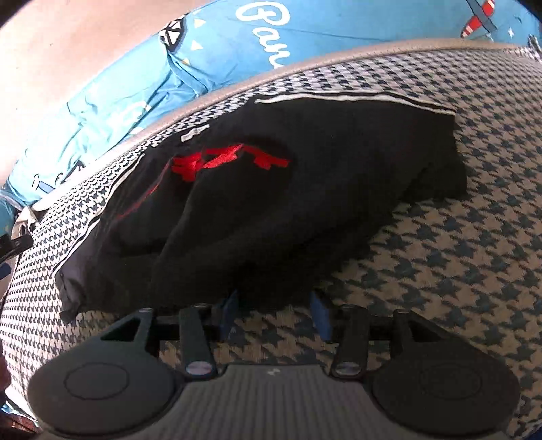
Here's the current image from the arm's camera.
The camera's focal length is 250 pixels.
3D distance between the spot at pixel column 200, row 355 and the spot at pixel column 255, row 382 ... 18 millimeters.
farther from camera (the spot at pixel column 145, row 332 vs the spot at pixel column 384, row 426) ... The spot at pixel column 145, row 332.
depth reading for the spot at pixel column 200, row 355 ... 61 millimeters.
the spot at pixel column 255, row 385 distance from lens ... 50 millimeters.
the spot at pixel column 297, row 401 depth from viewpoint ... 45 millimeters.
